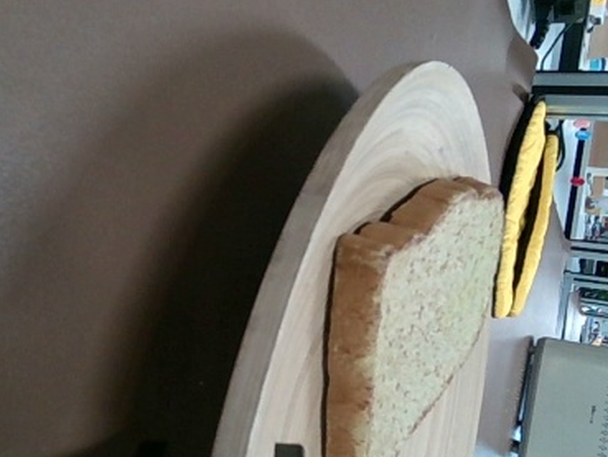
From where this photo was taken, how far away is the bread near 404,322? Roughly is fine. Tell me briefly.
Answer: 10 in from the camera.
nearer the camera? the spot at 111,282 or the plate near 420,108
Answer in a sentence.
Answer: The spot at 111,282 is in front.
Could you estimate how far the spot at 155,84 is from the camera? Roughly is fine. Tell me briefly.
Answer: Around 6 in.
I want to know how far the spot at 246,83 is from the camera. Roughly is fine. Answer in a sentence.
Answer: It's roughly 8 in from the lens.
